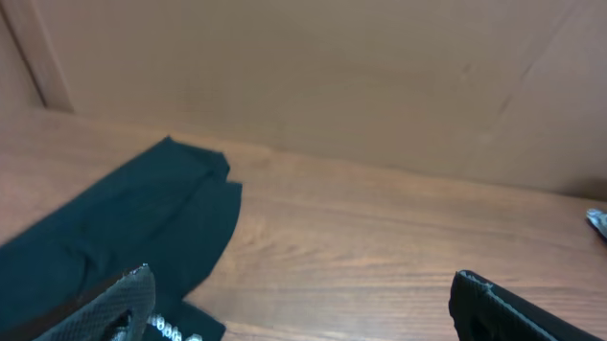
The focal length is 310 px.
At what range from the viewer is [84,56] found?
0.552 m

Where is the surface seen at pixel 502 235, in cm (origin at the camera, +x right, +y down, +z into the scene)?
(35.4, 11.5, 54.5)

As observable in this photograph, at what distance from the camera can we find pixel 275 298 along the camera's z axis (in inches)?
15.14

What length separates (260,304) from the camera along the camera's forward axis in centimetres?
37.5

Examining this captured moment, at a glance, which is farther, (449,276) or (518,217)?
(518,217)

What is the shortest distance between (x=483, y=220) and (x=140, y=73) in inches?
26.91

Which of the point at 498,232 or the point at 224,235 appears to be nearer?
the point at 224,235

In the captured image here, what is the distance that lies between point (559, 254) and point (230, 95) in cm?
64.6

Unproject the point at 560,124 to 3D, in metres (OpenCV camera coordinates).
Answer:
(0.484, -0.088, 0.578)

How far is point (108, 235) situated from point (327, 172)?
14.77 inches

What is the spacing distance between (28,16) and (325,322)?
66.7cm

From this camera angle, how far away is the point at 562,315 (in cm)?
42.8

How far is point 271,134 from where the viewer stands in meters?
0.634

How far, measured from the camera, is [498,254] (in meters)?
0.505

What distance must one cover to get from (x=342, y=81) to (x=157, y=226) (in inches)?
14.79

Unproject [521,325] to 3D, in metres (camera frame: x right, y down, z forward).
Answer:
(0.046, 0.033, 0.065)

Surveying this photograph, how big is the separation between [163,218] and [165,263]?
0.079 m

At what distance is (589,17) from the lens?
1.498 feet

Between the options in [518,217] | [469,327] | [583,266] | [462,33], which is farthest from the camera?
[518,217]

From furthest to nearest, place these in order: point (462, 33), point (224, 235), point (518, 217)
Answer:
point (518, 217) → point (462, 33) → point (224, 235)

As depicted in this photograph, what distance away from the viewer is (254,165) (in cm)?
59.7

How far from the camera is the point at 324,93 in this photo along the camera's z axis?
56.5cm

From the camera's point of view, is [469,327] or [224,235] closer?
[469,327]
